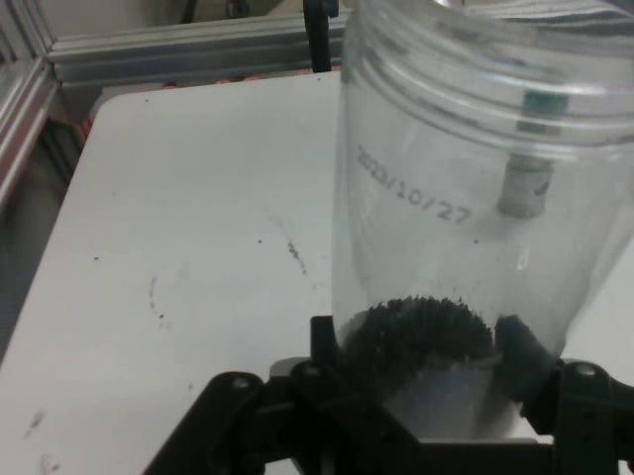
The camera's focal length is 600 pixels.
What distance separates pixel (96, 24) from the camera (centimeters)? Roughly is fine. 123 cm
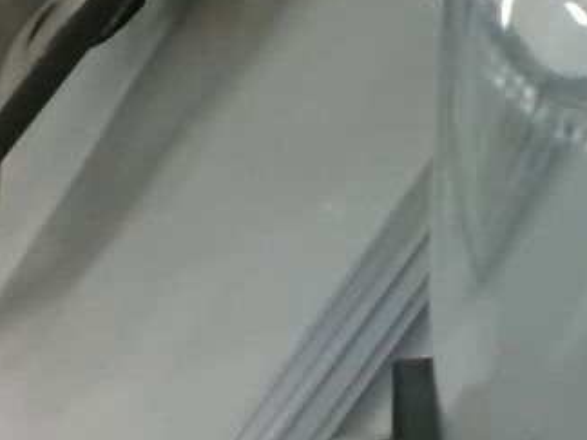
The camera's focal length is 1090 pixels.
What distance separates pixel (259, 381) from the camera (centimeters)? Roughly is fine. 124 cm
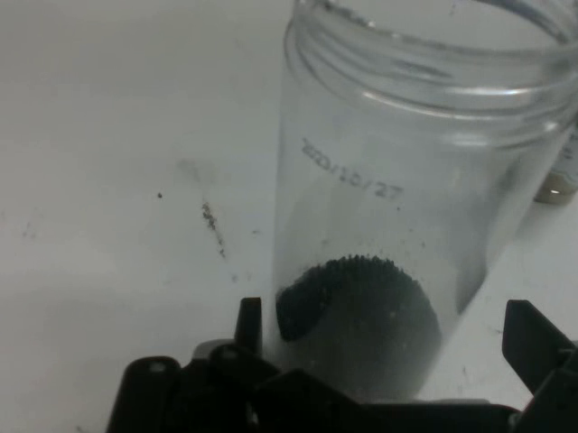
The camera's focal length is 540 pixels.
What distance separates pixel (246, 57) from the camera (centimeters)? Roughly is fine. 41 cm
